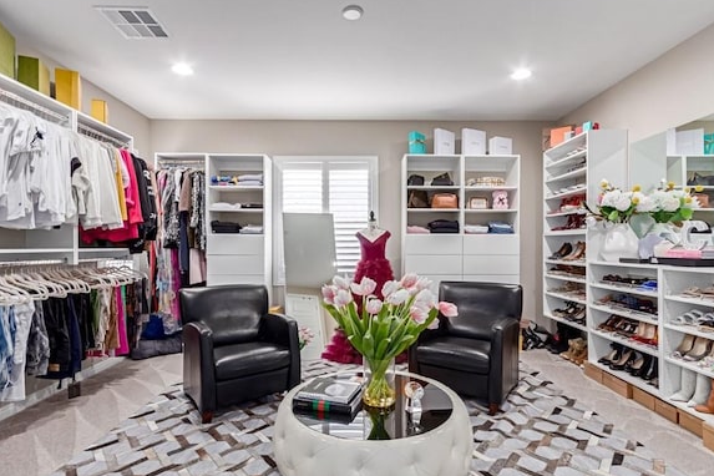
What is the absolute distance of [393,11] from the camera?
2629mm

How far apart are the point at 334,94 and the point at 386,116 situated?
0.94 metres

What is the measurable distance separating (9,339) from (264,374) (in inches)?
59.3

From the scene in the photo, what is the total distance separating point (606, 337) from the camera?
3306 millimetres

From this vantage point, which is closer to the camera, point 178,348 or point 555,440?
point 555,440

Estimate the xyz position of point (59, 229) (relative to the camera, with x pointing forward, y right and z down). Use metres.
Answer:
(3.08, -2.34, -0.06)

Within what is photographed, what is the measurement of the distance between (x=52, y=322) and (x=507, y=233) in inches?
172

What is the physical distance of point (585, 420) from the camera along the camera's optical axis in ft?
8.52

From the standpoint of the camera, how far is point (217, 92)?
13.3 feet

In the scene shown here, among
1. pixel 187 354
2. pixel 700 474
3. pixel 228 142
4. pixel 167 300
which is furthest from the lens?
pixel 228 142

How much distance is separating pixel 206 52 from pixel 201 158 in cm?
180

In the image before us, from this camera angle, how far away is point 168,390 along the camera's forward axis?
10.4ft

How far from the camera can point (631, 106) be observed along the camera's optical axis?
3.63m

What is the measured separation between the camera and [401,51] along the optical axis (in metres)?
3.18

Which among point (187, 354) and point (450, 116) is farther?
point (450, 116)

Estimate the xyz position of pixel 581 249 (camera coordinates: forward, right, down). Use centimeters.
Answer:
(397, 229, 12)

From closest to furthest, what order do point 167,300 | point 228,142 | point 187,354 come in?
point 187,354 < point 167,300 < point 228,142

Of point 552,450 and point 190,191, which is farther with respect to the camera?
point 190,191

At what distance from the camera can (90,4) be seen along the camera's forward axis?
2557 millimetres

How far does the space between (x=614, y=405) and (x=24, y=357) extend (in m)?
4.02

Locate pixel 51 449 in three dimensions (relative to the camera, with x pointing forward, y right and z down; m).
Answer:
(2.27, -1.79, 1.24)

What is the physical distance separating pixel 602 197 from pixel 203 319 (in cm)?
348

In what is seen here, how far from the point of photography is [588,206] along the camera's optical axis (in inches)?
146
